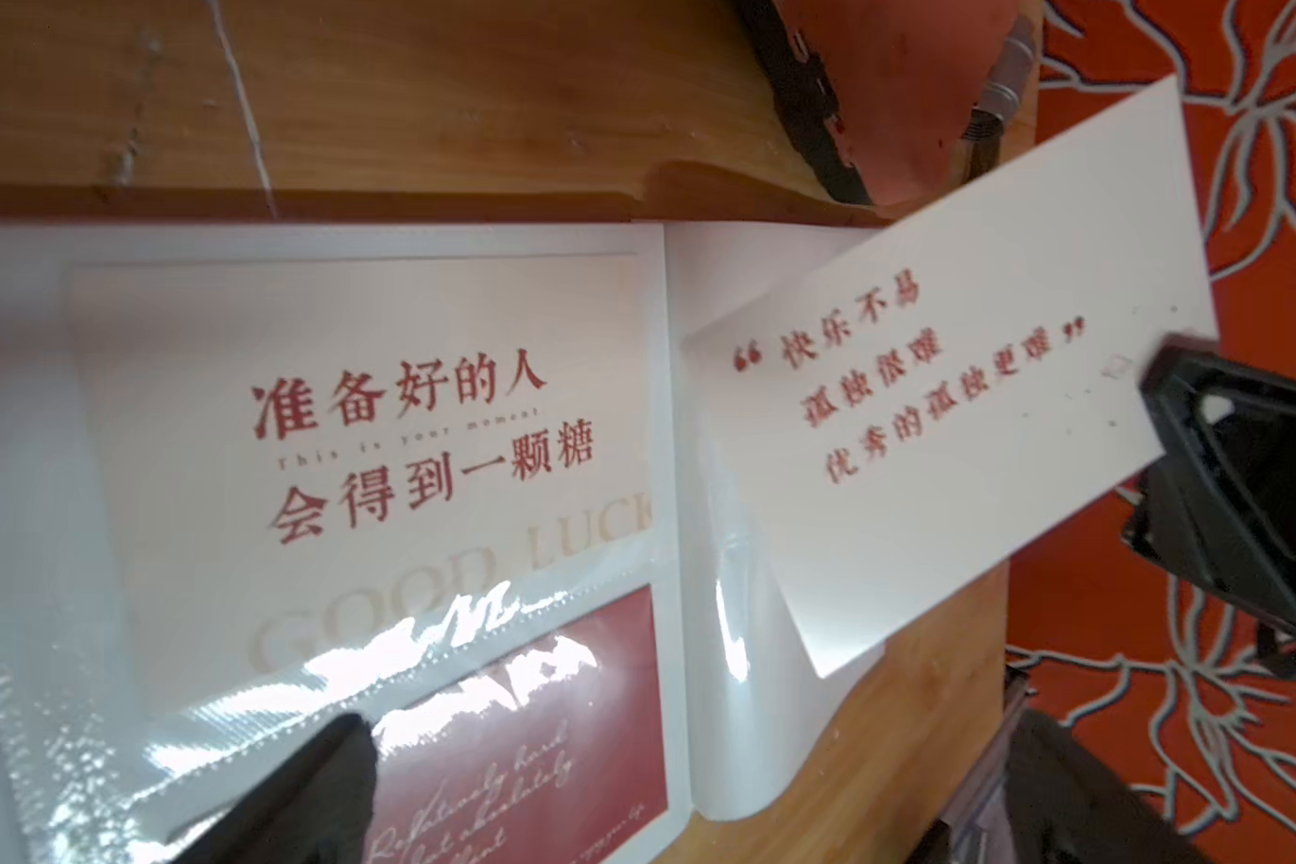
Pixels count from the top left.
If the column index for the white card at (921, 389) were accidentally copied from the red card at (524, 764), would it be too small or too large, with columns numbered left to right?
Too small.
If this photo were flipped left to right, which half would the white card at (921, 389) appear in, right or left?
Left.
